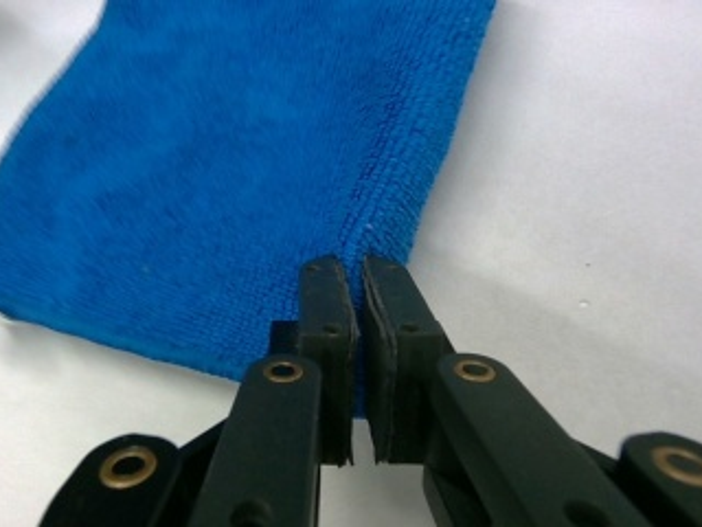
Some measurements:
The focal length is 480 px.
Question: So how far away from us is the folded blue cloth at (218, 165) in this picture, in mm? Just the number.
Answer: 145

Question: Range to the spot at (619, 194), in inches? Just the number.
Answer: 5.0

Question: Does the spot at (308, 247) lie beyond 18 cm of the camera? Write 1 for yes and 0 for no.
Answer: 0

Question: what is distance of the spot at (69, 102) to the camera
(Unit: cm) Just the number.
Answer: 16.5

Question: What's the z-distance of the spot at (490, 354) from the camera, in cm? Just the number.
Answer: 11.6

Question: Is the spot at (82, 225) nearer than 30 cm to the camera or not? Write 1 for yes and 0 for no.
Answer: 1

